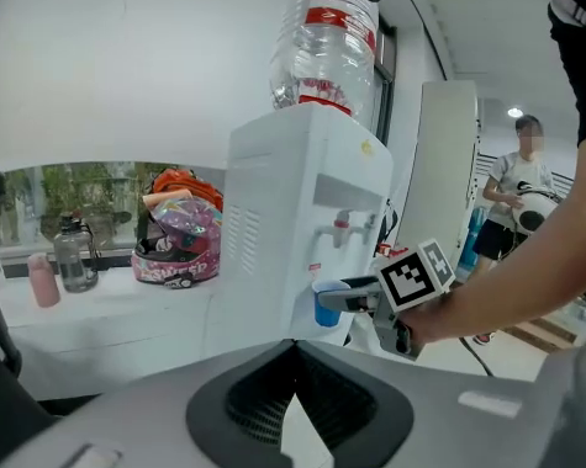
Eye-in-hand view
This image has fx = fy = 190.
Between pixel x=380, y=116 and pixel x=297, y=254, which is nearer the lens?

pixel x=297, y=254

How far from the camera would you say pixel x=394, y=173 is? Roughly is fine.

51 inches

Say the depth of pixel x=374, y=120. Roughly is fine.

51 inches

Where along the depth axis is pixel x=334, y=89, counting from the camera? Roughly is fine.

12 inches

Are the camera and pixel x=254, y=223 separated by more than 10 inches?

yep

